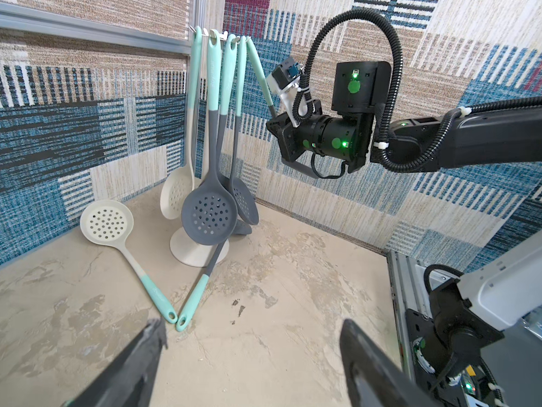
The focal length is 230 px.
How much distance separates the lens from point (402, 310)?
54.2 centimetres

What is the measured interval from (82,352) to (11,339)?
10.1 centimetres

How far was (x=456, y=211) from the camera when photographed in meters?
0.633

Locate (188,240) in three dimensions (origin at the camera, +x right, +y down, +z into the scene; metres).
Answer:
(-0.202, 0.082, 0.555)

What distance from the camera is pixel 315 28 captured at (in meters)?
0.560

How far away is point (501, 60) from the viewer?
1.596 ft

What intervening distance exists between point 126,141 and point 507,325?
812mm

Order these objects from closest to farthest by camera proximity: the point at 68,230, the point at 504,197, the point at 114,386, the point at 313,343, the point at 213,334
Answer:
the point at 114,386 < the point at 213,334 < the point at 313,343 < the point at 68,230 < the point at 504,197

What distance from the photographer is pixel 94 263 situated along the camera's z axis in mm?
435

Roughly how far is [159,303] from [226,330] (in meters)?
0.125

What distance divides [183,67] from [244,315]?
683 millimetres

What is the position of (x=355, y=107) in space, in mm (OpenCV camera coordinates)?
(117, -127, 336)

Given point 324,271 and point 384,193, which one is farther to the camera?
point 384,193

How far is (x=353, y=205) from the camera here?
71.7 centimetres

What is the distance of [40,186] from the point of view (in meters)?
0.434

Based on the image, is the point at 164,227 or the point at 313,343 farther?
the point at 164,227

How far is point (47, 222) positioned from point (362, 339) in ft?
2.097

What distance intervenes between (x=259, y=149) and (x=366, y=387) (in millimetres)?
710

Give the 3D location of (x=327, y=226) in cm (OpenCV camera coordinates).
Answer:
(17.7, 6.9, 77.6)

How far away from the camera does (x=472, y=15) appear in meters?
0.472

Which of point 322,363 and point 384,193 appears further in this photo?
point 384,193

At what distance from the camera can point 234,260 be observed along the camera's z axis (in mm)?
545

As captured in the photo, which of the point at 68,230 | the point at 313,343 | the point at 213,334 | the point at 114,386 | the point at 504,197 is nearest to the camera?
the point at 114,386
